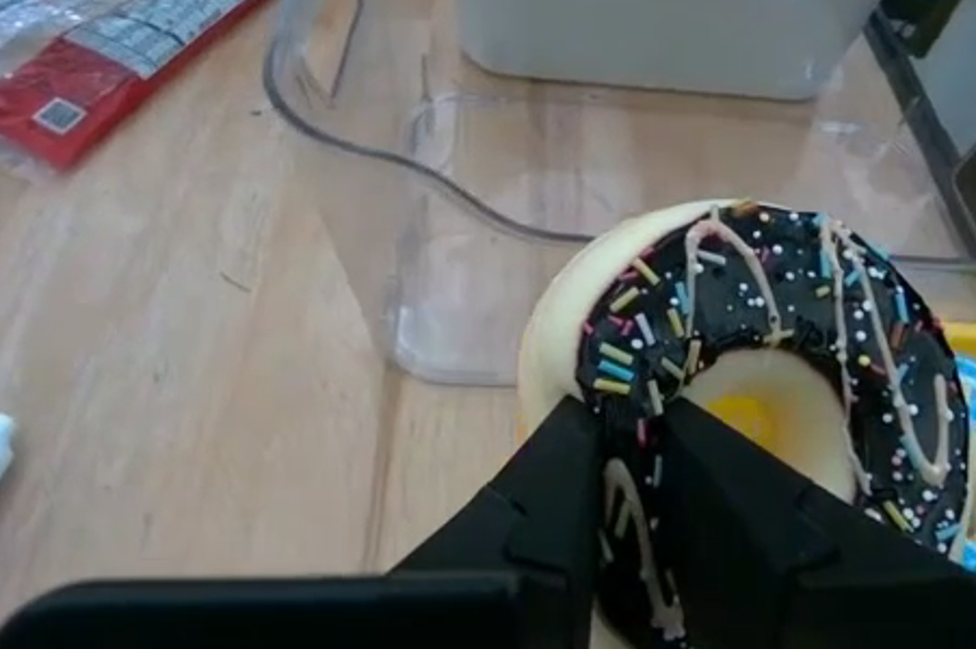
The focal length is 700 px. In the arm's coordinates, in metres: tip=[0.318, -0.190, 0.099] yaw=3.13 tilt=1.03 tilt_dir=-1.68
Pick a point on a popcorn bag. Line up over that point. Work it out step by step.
Popcorn bag: pixel (22, 70)
Spot straight below the gripper: (620, 419)
Offset right in the picture ≈ -0.210 m
Offset up in the picture ≈ 0.189 m
Picture right, in the arm's axes = (cos(yaw), sin(yaw)) = (cos(3.13), sin(3.13)) = (-1.000, 0.012)
Picture up, in the arm's axes = (-sin(yaw), cos(yaw)) = (-0.012, -1.000)
Move = offset right × picture right + offset up × picture up = -0.210 × (-1.000, 0.012) + 0.189 × (-0.012, -1.000) = (0.208, -0.192) m
Target = tip + move = (0.318, -0.190) + (0.208, -0.192) = (0.526, -0.382) m
Length of the move = √(0.208² + (-0.192)²) = 0.283 m
Lined up before the move (within 0.02 m)? 0.283 ≥ 0.02, so no
